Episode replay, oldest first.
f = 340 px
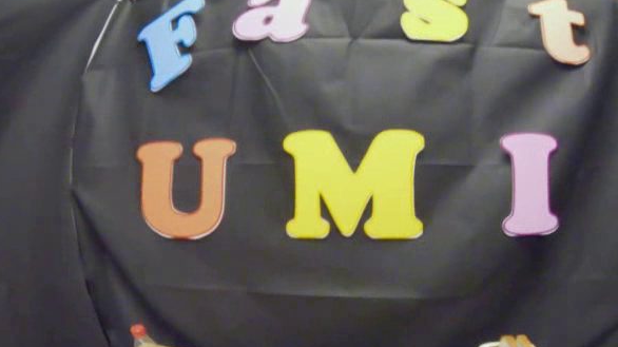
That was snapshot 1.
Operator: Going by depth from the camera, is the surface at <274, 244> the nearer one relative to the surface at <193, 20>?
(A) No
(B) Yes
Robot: (B) Yes
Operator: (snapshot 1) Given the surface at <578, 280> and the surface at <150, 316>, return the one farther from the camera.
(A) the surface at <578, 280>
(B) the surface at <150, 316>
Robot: (B) the surface at <150, 316>
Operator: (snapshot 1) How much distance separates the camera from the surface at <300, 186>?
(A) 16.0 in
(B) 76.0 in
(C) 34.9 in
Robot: (C) 34.9 in
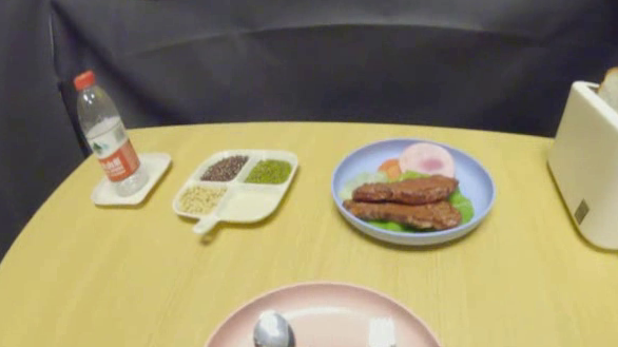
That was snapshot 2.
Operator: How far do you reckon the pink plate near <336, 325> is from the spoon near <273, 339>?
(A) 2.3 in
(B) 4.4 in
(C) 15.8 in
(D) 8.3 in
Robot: (A) 2.3 in
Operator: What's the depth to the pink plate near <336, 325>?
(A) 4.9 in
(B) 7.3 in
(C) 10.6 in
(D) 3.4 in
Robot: (C) 10.6 in
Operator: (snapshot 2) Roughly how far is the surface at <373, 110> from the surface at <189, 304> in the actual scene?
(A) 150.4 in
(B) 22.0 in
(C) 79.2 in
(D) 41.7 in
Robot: (B) 22.0 in
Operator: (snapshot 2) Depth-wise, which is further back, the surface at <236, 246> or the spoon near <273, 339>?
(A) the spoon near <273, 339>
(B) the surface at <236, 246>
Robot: (B) the surface at <236, 246>
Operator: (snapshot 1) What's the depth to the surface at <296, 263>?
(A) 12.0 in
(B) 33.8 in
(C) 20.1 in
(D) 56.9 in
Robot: (B) 33.8 in
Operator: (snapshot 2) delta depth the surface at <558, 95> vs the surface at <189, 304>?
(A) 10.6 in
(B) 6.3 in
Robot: (A) 10.6 in
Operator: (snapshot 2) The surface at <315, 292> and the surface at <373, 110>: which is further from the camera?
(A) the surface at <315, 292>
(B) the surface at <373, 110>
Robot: (B) the surface at <373, 110>
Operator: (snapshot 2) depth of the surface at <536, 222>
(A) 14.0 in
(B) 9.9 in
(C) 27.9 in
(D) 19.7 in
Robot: (A) 14.0 in
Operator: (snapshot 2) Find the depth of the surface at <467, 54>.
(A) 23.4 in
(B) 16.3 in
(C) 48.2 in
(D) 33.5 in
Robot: (A) 23.4 in
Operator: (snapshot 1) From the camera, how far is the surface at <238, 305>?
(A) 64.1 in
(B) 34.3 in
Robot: (B) 34.3 in
